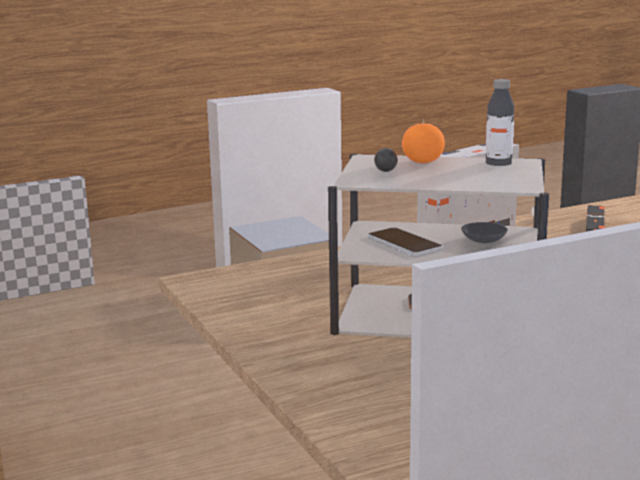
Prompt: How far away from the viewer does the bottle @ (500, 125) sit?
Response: The bottle @ (500, 125) is at a depth of 1.88 m.

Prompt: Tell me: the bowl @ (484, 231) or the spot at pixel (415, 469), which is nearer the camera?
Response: Between the bowl @ (484, 231) and the spot at pixel (415, 469), the one more in the foreground is the spot at pixel (415, 469).

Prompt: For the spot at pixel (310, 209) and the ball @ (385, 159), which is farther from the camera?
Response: Given the spot at pixel (310, 209) and the ball @ (385, 159), the farther one from the lens is the spot at pixel (310, 209).

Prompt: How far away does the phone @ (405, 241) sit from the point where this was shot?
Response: From the lens, the phone @ (405, 241) is about 1.90 m away.

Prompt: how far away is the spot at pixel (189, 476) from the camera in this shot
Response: The camera sees the spot at pixel (189, 476) at a depth of 2.84 m.

